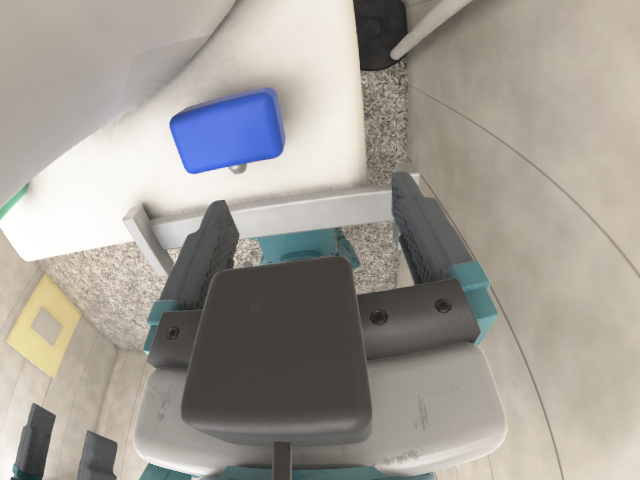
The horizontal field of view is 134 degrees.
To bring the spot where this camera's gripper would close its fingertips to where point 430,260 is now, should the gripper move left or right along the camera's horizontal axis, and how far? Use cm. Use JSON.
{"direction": "right", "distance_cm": 4.6}

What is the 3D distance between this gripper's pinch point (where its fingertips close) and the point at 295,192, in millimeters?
112

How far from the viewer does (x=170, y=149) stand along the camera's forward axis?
0.224m

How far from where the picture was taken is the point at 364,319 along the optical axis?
2.68 inches

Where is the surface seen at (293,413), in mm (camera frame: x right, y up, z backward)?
(-4, -25, -33)

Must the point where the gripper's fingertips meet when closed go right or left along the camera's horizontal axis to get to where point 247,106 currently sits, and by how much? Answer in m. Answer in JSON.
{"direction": "left", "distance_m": 0.041}

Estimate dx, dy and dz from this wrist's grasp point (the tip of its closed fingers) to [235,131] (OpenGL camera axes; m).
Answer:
(-0.051, 0.053, -0.012)

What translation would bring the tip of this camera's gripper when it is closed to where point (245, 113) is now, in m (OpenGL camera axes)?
(-0.043, 0.062, -0.005)

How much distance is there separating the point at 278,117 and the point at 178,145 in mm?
75

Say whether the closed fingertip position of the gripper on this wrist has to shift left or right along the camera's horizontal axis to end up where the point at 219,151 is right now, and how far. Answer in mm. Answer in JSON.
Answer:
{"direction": "left", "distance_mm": 65}

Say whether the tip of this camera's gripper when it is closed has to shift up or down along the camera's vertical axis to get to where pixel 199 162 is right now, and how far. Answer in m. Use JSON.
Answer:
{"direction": "up", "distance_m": 0.036}

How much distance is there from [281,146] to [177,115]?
8.0 cm

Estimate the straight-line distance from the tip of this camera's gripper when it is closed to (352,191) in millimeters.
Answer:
107

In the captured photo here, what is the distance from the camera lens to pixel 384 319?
6.7 cm

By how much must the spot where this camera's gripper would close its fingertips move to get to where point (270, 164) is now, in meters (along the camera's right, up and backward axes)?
(-0.040, 0.049, -0.086)

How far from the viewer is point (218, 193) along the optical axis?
25.9 centimetres

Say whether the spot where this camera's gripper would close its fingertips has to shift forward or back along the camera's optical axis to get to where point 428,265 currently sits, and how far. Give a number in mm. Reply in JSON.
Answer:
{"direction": "back", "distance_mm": 63}

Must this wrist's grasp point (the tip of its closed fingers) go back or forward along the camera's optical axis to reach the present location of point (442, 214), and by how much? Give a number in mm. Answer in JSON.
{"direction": "back", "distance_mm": 47}

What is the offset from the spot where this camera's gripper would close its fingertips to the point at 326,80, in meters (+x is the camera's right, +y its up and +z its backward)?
(0.011, 0.108, -0.038)

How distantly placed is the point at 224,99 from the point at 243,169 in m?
0.057
